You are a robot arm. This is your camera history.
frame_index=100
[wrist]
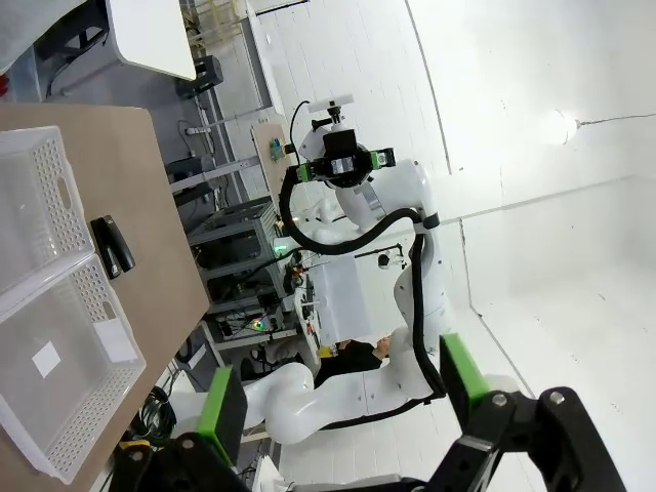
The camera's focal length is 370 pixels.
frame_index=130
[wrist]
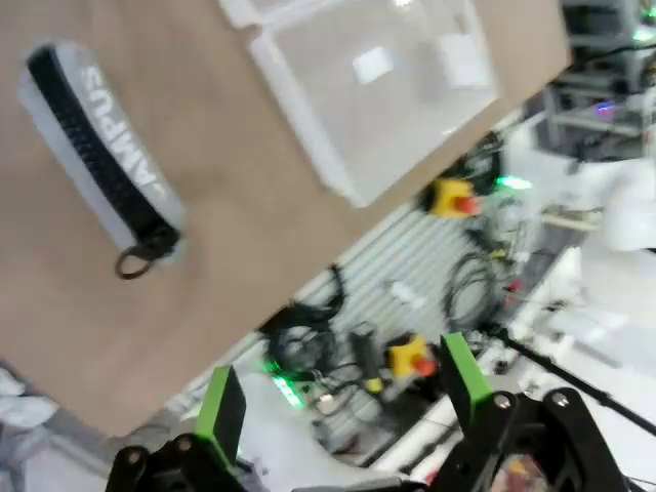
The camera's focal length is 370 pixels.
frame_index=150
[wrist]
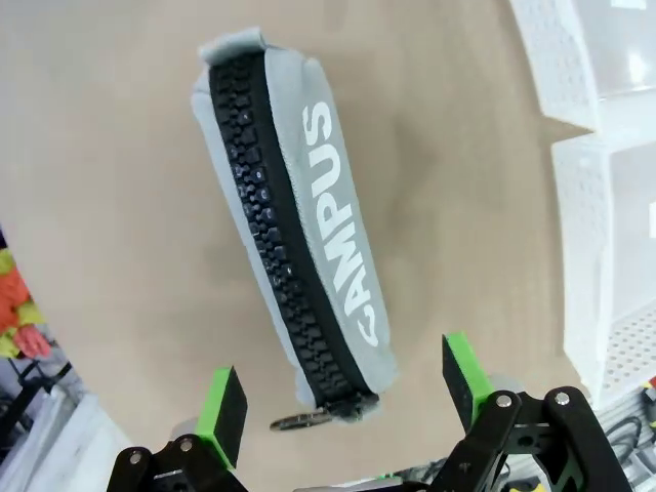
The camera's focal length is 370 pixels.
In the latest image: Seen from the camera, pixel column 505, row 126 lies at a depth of 0.7 ft.
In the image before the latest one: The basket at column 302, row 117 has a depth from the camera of 1.1 ft.
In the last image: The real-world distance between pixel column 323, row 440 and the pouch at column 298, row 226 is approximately 0.8 ft.
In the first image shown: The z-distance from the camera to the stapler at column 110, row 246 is 2.0 ft.
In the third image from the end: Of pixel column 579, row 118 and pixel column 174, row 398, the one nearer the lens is pixel column 174, row 398.
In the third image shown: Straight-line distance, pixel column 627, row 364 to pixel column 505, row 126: 0.8 ft.
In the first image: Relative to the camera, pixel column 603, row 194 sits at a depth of 12.9 ft.
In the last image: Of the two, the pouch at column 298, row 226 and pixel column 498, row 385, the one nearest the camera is pixel column 498, row 385.
